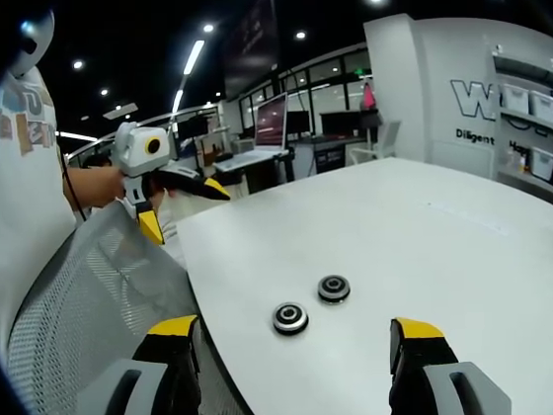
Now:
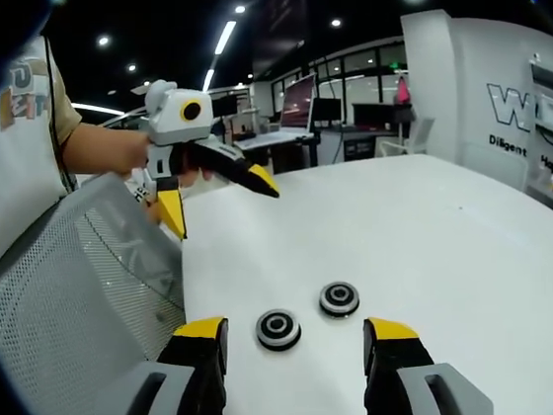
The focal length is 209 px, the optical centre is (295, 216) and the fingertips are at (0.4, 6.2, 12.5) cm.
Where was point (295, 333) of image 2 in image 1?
[304, 319]
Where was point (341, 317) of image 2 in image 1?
[337, 302]
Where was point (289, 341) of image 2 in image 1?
[300, 326]
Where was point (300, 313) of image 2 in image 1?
[304, 303]
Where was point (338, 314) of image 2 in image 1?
[334, 300]
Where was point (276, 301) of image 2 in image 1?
[282, 297]
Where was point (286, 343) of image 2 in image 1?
[298, 328]
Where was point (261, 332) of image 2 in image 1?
[276, 320]
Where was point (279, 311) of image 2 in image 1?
[290, 303]
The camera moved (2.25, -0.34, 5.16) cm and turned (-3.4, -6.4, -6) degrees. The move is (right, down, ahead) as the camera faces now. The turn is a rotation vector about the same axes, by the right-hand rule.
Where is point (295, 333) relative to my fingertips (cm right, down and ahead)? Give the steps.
Match in image 1: (304, 319)
Lens distortion: too large to triangulate
Depth ≈ 17.1 cm
Right of the camera ≈ 0.0 cm
Down from the camera ≈ 10.7 cm
Offset = (right, down, depth) − fingertips = (0.0, 10.7, 17.1) − (0.4, 6.2, 12.5) = (-0.4, 4.5, 4.6) cm
Is that point where the fingertips would close? no
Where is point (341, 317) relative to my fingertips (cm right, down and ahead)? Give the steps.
Match in image 1: (337, 302)
Lens distortion: too large to triangulate
Depth ≈ 20.0 cm
Right of the camera ≈ 4.8 cm
Down from the camera ≈ 10.7 cm
Offset = (right, down, depth) − fingertips = (4.8, 10.7, 20.0) − (0.4, 6.2, 12.5) = (4.4, 4.5, 7.5) cm
Is that point where the fingertips would close? no
